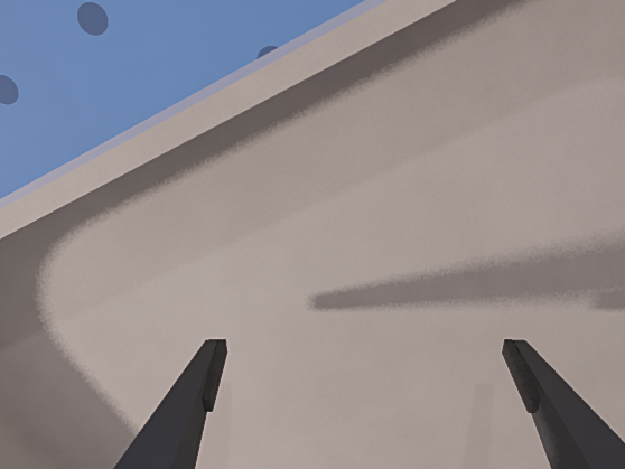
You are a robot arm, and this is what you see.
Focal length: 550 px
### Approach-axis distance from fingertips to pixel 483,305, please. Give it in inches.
0.6 inches more.

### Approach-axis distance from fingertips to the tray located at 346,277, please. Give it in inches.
0.6 inches more.

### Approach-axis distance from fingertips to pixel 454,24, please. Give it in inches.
0.7 inches more.

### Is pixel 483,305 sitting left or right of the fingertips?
That's right.

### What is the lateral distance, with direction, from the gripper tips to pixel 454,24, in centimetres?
1.9 centimetres to the right, roughly.

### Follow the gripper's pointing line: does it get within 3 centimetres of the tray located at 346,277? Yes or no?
Yes.

